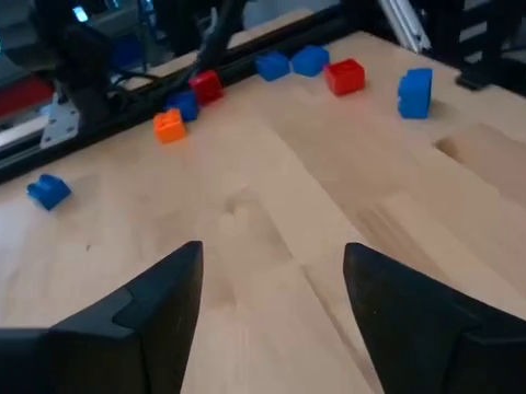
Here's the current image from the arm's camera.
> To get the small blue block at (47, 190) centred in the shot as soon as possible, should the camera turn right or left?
left
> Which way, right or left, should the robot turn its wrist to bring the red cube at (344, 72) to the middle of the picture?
right
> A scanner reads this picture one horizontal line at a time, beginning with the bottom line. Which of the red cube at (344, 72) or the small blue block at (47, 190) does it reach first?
the small blue block
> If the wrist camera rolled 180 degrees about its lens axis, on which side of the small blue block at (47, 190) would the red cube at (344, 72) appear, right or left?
left
